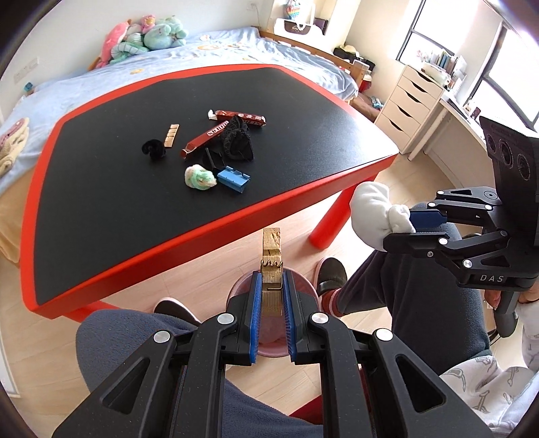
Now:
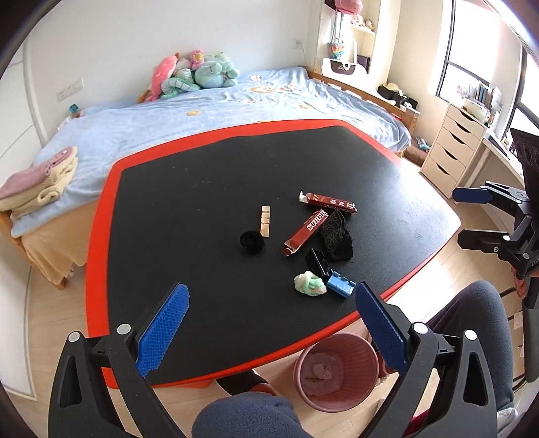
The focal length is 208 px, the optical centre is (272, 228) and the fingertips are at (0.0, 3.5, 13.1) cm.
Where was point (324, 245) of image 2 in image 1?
[223, 147]
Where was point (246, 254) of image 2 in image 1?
[150, 162]
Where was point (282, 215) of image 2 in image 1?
[189, 130]
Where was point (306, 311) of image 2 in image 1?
[196, 206]
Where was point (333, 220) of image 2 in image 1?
[231, 123]
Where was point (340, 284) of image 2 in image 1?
[232, 177]
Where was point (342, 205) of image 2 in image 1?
[250, 117]
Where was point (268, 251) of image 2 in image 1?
[169, 158]
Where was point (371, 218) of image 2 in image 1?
[287, 135]
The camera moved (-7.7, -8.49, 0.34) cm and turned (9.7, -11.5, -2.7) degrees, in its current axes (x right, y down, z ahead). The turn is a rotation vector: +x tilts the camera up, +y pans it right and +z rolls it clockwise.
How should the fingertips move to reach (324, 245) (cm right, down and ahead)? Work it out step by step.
Same point in image 1: (223, 147)
Lens distortion: too large to triangulate
Depth ≈ 27.2 cm
Right of the camera ≈ 7.1 cm
Down from the camera ≈ 2.3 cm
Offset = (right, down, depth) − fingertips = (7.1, 2.3, 27.2) − (0.0, 3.5, 13.1) = (7.1, -1.2, 14.1) cm
Between the fingers? no
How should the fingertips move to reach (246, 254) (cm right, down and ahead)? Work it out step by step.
Same point in image 1: (150, 162)
Lens distortion: too large to triangulate
Depth ≈ 26.5 cm
Right of the camera = (x − centre x) × depth ÷ focal length = (246 − 272) × 26.5 ÷ 208 = -3.3 cm
Down from the camera = (y − centre y) × depth ÷ focal length = (254 − 228) × 26.5 ÷ 208 = 3.3 cm
Offset = (right, down, depth) − fingertips = (-3.3, 3.3, 26.5) − (0.0, 3.5, 13.1) = (-3.3, -0.2, 13.4) cm
Between the fingers? no
